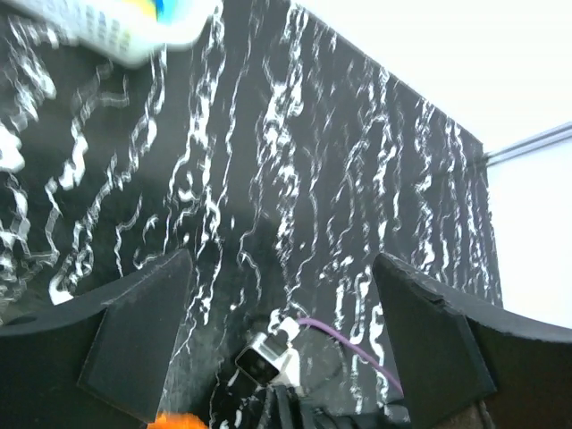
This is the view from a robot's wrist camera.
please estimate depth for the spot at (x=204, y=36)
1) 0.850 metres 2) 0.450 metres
2) 0.450 metres
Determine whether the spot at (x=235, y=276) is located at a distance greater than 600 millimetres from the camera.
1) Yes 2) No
2) No
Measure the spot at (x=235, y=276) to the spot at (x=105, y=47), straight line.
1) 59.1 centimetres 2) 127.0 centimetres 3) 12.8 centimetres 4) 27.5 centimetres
4) 27.5 centimetres
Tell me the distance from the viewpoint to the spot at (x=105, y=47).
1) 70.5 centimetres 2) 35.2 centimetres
2) 35.2 centimetres
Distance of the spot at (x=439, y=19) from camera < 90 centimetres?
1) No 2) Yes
2) Yes
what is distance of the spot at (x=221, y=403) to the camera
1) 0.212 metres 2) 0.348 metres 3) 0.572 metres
2) 0.348 metres
